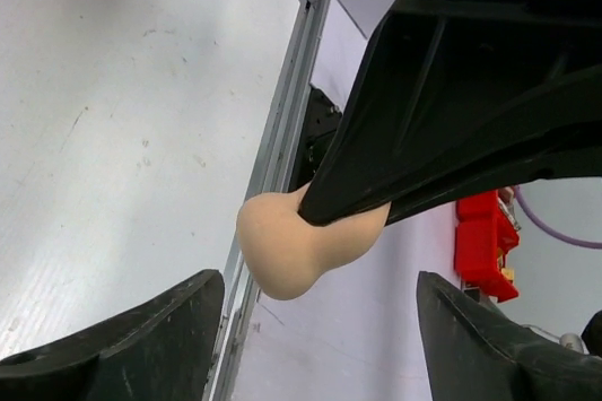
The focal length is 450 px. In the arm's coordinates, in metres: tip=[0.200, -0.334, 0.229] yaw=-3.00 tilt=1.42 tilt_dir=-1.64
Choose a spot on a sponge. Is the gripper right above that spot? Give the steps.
Sponge: pixel (302, 244)
Going straight down, the gripper lands at: (317, 281)
Gap right in the picture ≈ -0.010 m
Gap up in the picture ≈ 0.009 m
Picture right, in the arm's axes = (cos(yaw), sin(yaw)) = (cos(-3.00), sin(-3.00)) = (-0.990, -0.141)
Picture up, in the arm's axes = (-sin(yaw), cos(yaw)) = (0.141, -0.990)
Move = gap right · picture right + gap up · picture up = -0.010 · (-0.990, -0.141) + 0.009 · (0.141, -0.990) = (0.011, -0.007) m
Goal = tip + move = (0.200, -0.334) + (0.011, -0.007) = (0.211, -0.341) m
Length of the move = √(0.011² + (-0.007)²) = 0.013 m
Lined up (within 0.02 m)? 0.013 < 0.02, so yes
